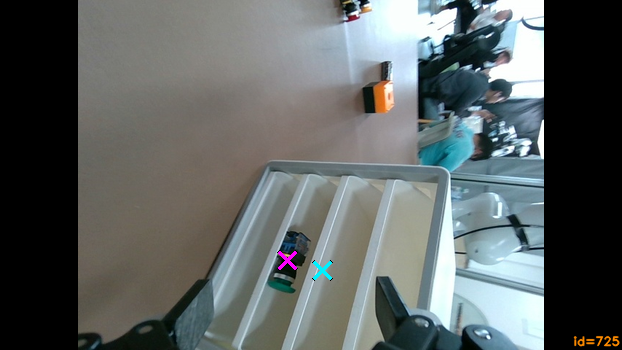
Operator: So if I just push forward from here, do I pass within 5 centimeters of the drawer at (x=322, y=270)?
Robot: no
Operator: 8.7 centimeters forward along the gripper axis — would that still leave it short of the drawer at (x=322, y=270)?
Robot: yes
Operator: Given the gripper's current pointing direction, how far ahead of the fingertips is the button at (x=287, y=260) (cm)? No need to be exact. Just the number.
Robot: 21
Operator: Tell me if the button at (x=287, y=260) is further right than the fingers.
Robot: no
